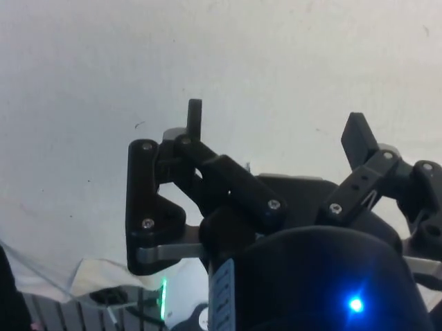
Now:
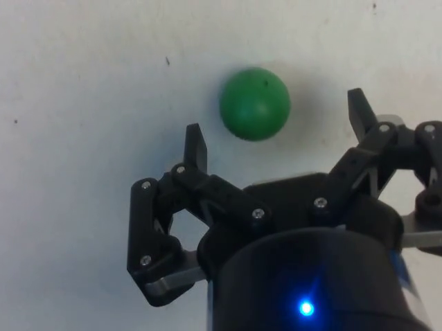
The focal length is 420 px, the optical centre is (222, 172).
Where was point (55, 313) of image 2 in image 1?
[47, 114]
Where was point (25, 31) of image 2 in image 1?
out of view
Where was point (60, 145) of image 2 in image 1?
out of view
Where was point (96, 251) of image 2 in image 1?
[100, 63]
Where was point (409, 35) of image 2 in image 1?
out of view
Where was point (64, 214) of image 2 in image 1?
[87, 20]
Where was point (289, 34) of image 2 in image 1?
out of view
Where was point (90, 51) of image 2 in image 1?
out of view
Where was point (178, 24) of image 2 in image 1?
out of view
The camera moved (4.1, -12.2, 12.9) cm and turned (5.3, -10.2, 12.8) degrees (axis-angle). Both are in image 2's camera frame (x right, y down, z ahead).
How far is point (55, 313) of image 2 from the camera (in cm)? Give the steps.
Same point in image 1: (47, 114)
Lens distortion: small
Without the rotation = (47, 114) rotated by (-5.3, 10.2, -12.8) degrees = (126, 185)
Disparity in y = 185 - 313 = -128 px
Pixels from centre = 185 - 172 = 13 px
Depth = (focal length * move down - pixels from centre * move ahead) / disparity = (420 * (-12.2) - 13 * 12.9) / (-128) = (-5124 - 167.7) / (-128) = -5291.7 / (-128) = 41.3 cm
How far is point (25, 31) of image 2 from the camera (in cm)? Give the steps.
Same point in image 1: out of view, so can't triangulate
Estimated depth ~ 25.2 cm
